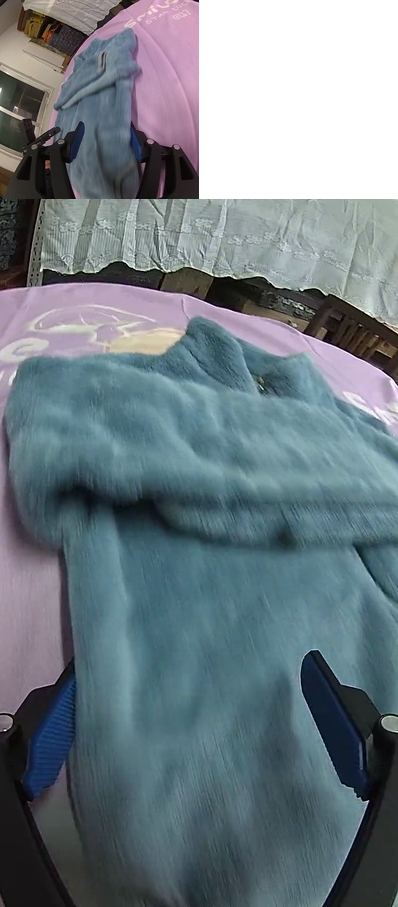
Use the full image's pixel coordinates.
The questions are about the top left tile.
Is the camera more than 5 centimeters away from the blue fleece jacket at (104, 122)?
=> yes
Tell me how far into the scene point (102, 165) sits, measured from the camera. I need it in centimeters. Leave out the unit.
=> 10.7
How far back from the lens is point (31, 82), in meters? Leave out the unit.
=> 1.189
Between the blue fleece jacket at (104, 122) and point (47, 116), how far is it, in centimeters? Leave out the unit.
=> 134.0
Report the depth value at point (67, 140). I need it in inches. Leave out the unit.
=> 3.3
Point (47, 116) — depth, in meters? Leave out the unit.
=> 1.214
